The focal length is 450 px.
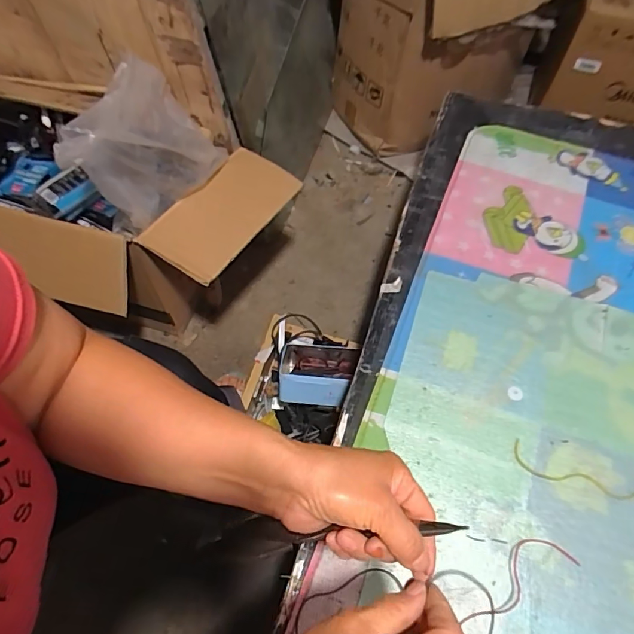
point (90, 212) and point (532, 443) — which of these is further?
point (90, 212)

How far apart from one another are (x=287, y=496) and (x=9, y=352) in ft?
0.618

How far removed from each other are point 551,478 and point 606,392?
5.70 inches

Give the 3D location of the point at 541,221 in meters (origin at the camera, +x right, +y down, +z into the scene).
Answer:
(0.348, -0.144, 0.700)

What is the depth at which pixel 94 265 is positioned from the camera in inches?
26.82

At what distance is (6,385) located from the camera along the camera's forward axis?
0.275 m

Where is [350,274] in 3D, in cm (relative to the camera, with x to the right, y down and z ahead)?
(7.6, -9.2, 102.0)

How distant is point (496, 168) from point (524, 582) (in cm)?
61.5

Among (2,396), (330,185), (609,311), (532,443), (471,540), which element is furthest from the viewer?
(330,185)

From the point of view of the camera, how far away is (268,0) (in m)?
0.983

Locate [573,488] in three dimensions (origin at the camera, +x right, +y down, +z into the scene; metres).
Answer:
(0.296, 0.199, 0.493)

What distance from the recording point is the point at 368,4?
982 mm

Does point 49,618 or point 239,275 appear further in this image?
point 239,275

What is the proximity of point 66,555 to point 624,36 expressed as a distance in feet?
4.502

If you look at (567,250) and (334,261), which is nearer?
(567,250)

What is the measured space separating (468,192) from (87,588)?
0.877 meters

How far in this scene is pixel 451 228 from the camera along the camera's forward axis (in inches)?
27.69

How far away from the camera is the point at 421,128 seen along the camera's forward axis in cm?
110.3

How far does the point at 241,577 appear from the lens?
69.7cm

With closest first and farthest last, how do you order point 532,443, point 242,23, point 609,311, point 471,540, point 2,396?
point 2,396 < point 471,540 < point 532,443 < point 609,311 < point 242,23

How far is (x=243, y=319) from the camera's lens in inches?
36.97

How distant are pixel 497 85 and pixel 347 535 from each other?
1.180 metres

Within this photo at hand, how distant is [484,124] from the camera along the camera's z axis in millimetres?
820
